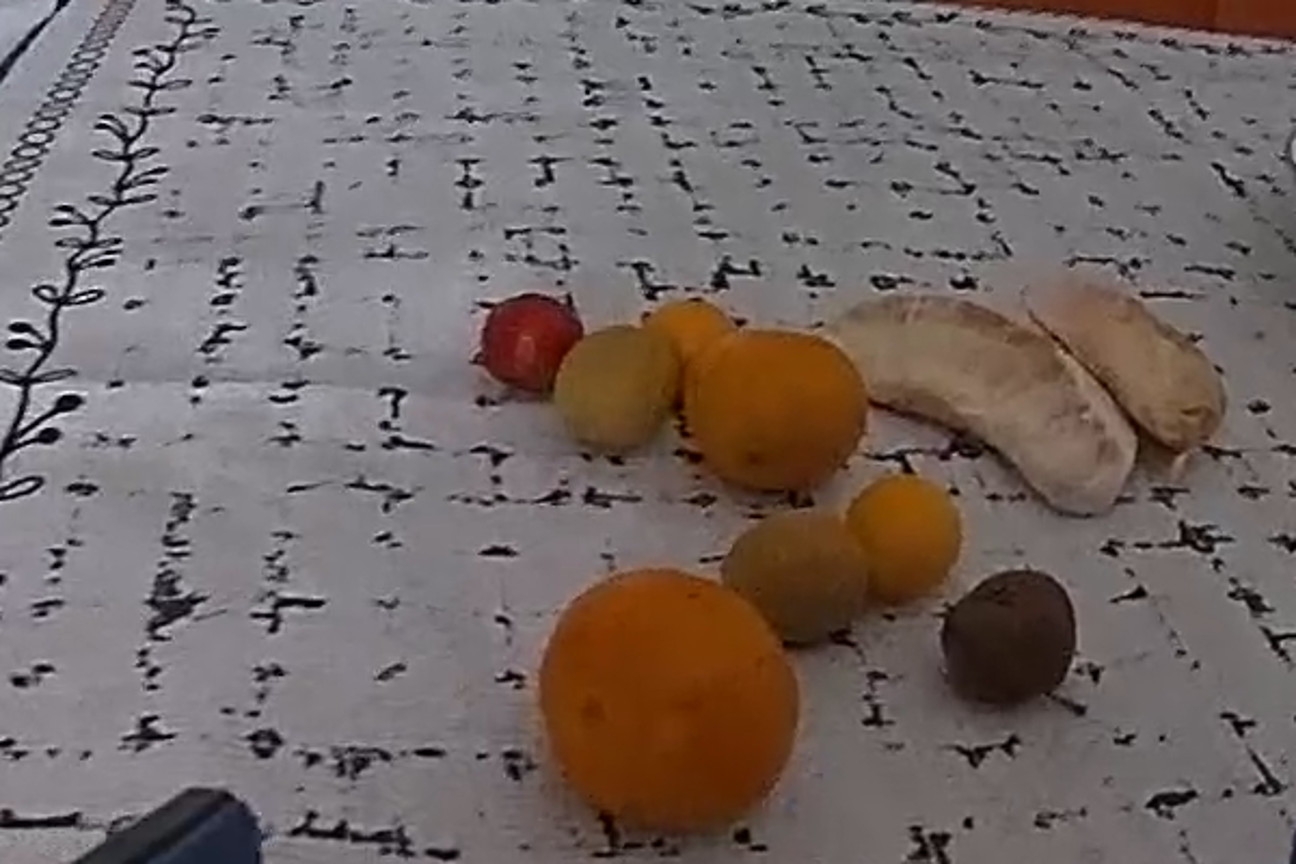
Query: If a vertical crop line were drawn between the red fruit located at (528, 331) and the yellow-green fruit located at (791, 564), which side, left or right, should you keep to retain the red fruit located at (528, 331)?
Result: Left
Query: If the yellow-green fruit located at (791, 564) slid steadily leftward across the picture while the red fruit located at (528, 331) stayed put, would their side-to-side gap shrink at first?
Result: Yes
Query: Towing the red fruit located at (528, 331) and the small orange fruit located at (670, 692) away from the lens together, is the red fruit located at (528, 331) the trailing one?
Result: No
